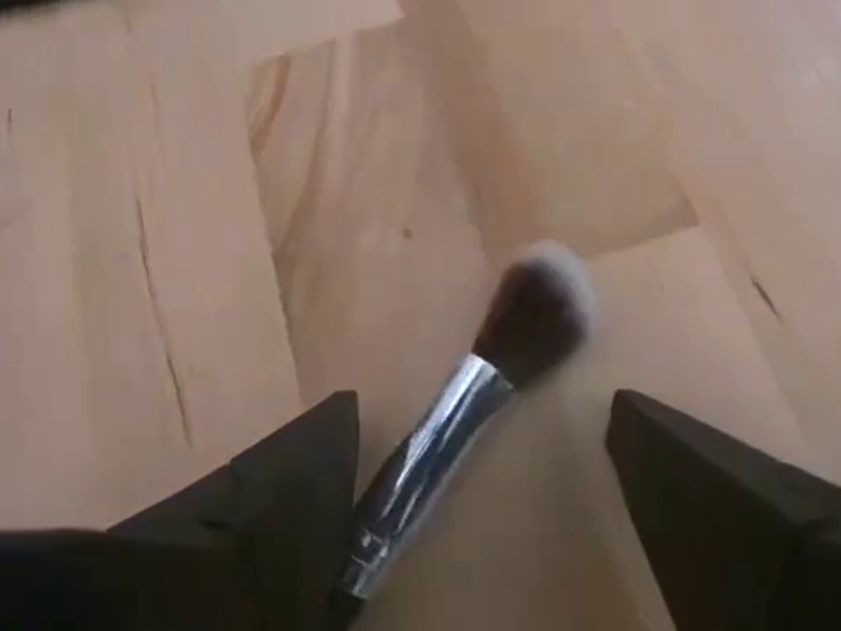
Prompt: If I tell someone standing where the camera is to look left of the makeup brush seen at [538, 321] to find the brush handle seen at [410, 481], is that correct advice?
Response: Yes.

Prompt: If the makeup brush seen at [538, 321] were nudged slightly to the right in the image, would the gap between it and the brush handle seen at [410, 481] in the photo shrink?
Response: No.

